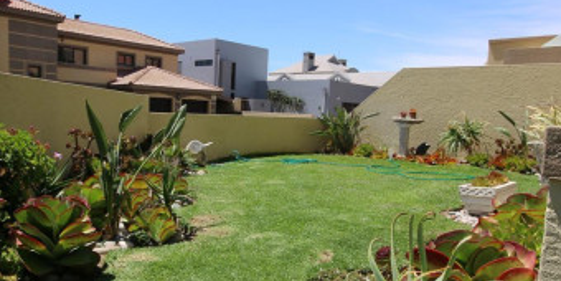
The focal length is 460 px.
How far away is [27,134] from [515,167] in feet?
37.4

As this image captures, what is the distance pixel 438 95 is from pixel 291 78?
1380 inches

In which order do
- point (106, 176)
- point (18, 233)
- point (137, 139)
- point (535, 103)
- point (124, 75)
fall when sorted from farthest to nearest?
1. point (124, 75)
2. point (535, 103)
3. point (137, 139)
4. point (106, 176)
5. point (18, 233)

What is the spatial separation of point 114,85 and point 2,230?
22.9 m

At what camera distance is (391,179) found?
1023cm

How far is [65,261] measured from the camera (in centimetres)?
376

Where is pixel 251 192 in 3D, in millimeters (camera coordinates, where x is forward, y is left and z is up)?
(8122, 535, -929)

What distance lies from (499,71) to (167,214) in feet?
41.5

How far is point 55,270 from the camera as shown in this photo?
12.7ft

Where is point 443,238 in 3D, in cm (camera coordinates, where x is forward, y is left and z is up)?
(317, -108, -66)

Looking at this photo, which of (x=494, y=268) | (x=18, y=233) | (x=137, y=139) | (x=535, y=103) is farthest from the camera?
(x=535, y=103)

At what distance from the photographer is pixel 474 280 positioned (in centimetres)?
288

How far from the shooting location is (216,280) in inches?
150

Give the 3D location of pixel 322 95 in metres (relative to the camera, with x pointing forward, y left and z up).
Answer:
(42.43, -3.72, 4.14)

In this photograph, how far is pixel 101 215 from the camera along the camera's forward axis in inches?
198

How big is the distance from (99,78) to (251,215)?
2261 cm

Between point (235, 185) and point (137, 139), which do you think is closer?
point (235, 185)

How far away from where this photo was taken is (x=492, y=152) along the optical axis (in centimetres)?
1430

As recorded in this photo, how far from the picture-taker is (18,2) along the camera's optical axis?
20.8m

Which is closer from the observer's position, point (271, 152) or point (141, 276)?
point (141, 276)

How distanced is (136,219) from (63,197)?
108cm

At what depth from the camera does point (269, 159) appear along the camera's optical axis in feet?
45.9

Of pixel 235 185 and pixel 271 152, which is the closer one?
pixel 235 185
